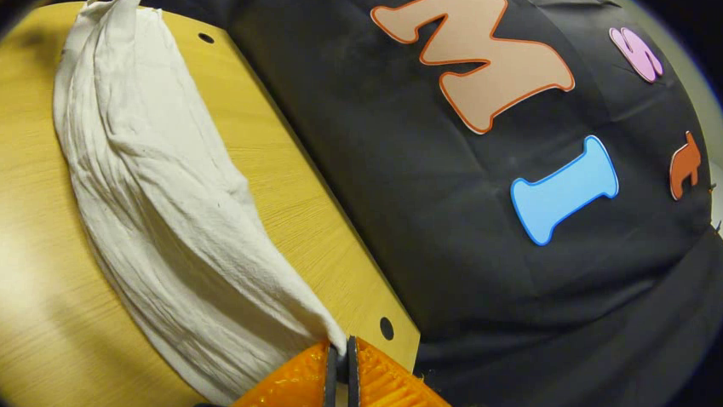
Is the surface at (x=489, y=267) set back farther from the camera than the surface at (x=431, y=103)? Yes or no? yes
Estimate the distance from the camera to the surface at (x=489, y=85). (Unit: centimetres) Digits only. 38.0
Say the depth of the surface at (x=508, y=335). (Unit: centimetres) Digits only. 58.3
Which is closer: the surface at (x=337, y=318), the surface at (x=429, y=199)? surface at (x=337, y=318)
